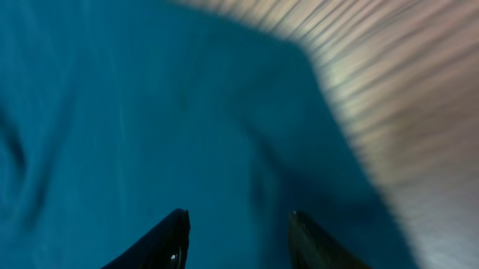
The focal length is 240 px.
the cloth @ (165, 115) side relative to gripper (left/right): left
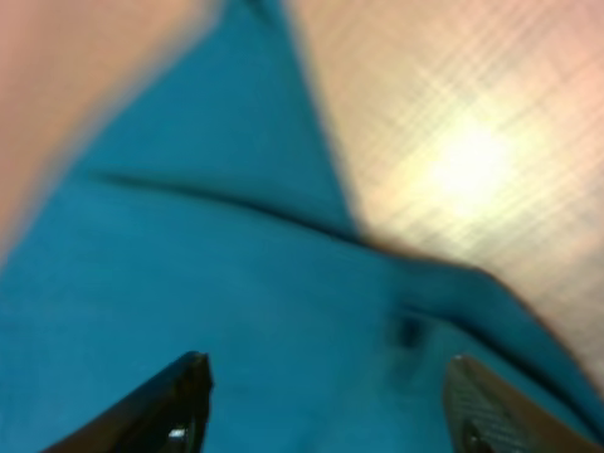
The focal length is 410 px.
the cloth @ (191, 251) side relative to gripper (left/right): left
